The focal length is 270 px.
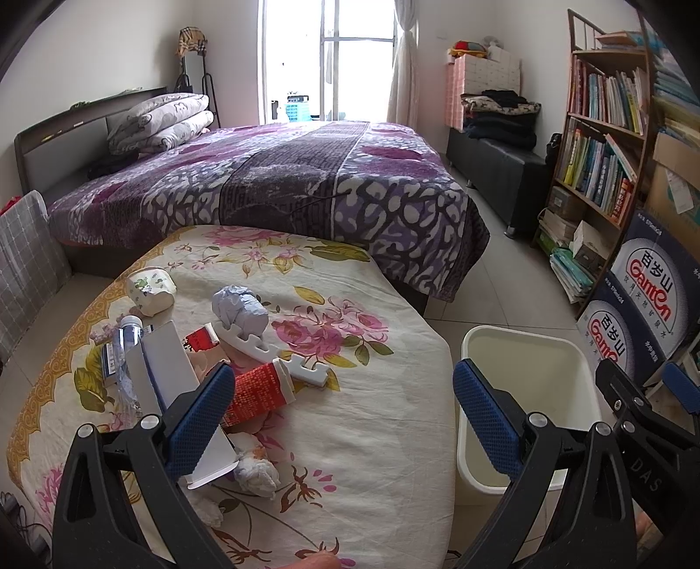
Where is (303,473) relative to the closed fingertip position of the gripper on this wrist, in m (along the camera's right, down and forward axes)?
(-0.037, 0.131, 0.070)

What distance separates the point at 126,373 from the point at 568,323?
1.141m

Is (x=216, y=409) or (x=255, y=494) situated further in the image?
(x=255, y=494)

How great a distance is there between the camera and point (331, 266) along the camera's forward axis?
0.436 metres

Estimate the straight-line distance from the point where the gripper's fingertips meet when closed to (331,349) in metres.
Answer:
0.183

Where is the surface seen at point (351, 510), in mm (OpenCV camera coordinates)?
(6, 189, 174)

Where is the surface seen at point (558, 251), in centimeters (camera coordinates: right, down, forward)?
(80.9, -14.5, 77.6)

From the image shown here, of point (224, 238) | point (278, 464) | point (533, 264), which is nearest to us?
point (278, 464)

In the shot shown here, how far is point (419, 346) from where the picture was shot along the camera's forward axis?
31.6 cm

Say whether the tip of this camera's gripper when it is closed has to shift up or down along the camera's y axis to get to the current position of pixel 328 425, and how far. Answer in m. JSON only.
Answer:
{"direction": "down", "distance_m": 0.098}

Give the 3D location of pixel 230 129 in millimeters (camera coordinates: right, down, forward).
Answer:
(-855, -1204, 1633)

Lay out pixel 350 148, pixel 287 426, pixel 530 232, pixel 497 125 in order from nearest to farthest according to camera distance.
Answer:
pixel 287 426
pixel 350 148
pixel 530 232
pixel 497 125

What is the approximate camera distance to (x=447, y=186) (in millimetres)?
521

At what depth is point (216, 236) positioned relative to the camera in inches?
20.09

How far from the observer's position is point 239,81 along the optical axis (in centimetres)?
188.4

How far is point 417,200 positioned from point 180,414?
20.38 inches

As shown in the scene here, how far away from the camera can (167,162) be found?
0.907m

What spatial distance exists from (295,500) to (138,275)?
385mm

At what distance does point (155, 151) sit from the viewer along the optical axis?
1.188 m

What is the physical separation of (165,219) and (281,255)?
40.7 centimetres

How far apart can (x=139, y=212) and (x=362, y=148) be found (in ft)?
2.278

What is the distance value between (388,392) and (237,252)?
34.9 centimetres

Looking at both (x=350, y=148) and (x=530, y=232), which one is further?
(x=530, y=232)

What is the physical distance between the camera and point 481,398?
0.083 meters

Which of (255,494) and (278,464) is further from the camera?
(278,464)

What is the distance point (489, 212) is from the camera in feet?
4.342

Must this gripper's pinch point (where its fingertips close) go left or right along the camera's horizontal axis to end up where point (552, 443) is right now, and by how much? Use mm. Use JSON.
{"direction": "right", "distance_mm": 60}
